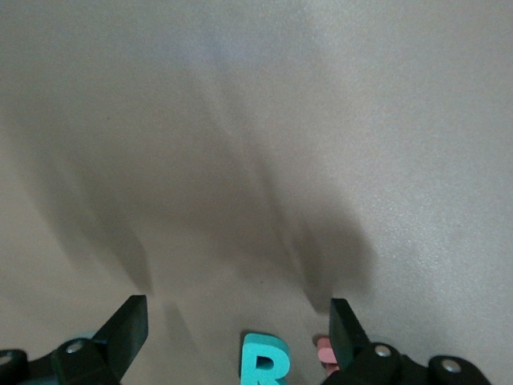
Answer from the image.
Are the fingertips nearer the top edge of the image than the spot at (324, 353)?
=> yes
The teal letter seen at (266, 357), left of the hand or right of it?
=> right
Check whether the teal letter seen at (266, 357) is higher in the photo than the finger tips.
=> no
